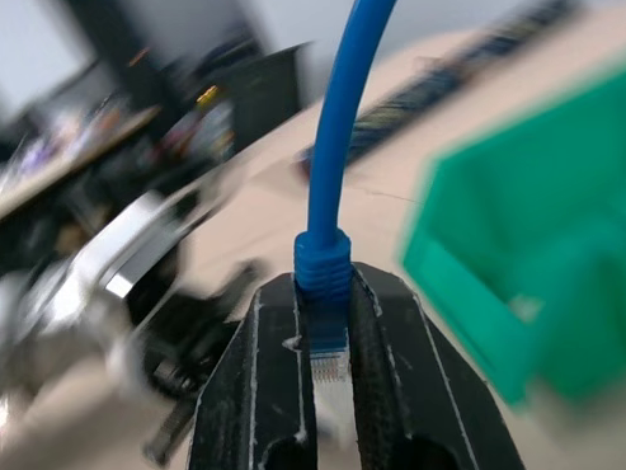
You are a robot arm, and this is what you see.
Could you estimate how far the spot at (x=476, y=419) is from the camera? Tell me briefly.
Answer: Looks like 6 cm.
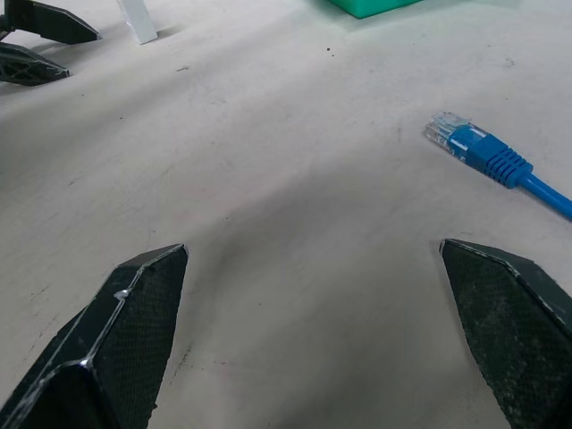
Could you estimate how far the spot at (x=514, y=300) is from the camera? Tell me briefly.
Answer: Looks like 7 cm.
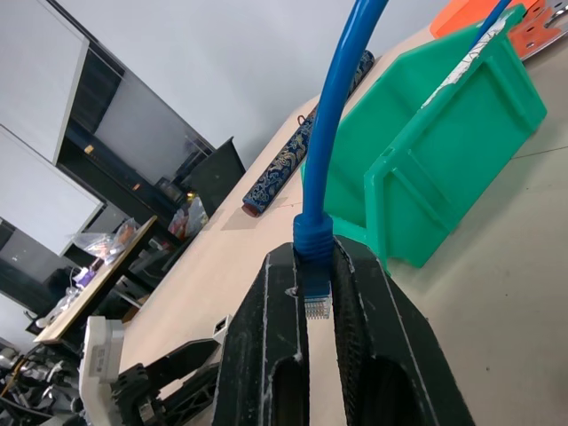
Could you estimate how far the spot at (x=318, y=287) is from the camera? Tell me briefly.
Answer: Looks like 9 cm.
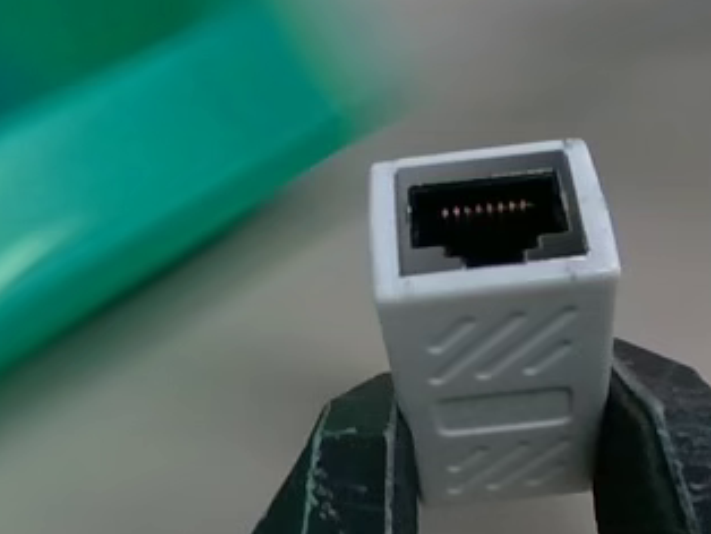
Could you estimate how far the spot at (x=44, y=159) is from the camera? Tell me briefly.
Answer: Looks like 14 cm.
